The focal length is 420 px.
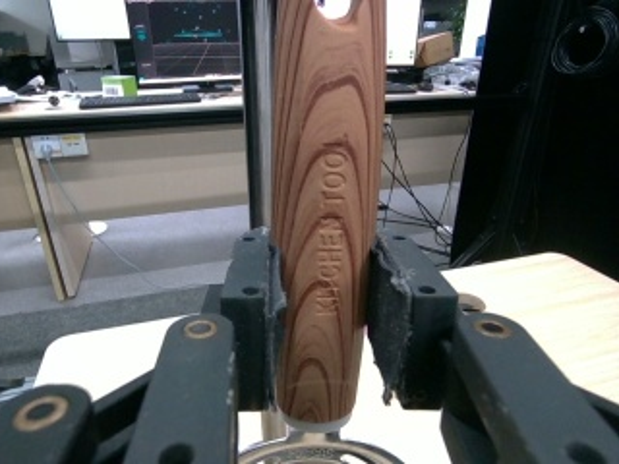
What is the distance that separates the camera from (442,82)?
200.6 centimetres

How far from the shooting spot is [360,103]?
0.280ft

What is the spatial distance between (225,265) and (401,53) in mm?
1290

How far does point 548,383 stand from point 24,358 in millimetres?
1547

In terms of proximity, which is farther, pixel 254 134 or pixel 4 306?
pixel 4 306

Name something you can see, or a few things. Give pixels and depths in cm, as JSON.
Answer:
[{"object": "handle", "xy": [325, 194], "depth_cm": 8.9}]

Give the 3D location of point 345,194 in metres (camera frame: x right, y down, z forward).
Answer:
(0.007, -0.008, 0.089)

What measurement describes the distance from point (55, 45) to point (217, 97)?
251.9 cm

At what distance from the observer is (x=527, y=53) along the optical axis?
4.513 ft

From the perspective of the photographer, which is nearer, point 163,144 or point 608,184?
point 608,184

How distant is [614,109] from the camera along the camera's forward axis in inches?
48.50

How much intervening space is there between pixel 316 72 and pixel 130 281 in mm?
1755

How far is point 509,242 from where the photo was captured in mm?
1582

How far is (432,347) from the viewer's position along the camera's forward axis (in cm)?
7.9

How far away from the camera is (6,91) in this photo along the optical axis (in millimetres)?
1340

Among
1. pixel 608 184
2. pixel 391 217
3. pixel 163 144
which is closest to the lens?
pixel 608 184

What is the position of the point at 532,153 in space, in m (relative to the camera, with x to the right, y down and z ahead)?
(0.748, -0.263, 1.446)

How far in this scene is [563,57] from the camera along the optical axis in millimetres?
1279
